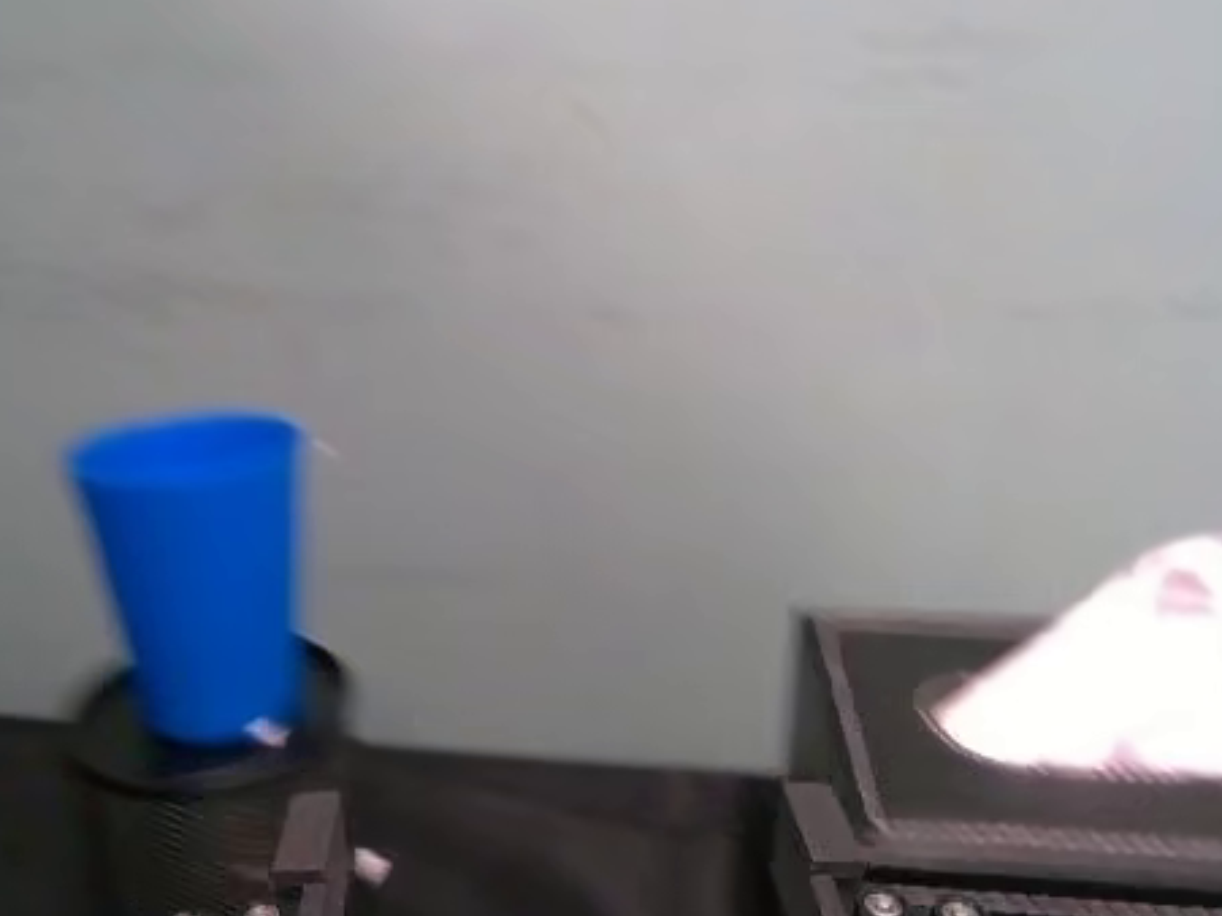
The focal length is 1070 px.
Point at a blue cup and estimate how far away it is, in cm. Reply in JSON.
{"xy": [188, 497], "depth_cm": 26.8}
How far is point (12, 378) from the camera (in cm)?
75.3
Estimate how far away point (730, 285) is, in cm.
62.7
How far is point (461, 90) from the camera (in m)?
0.621
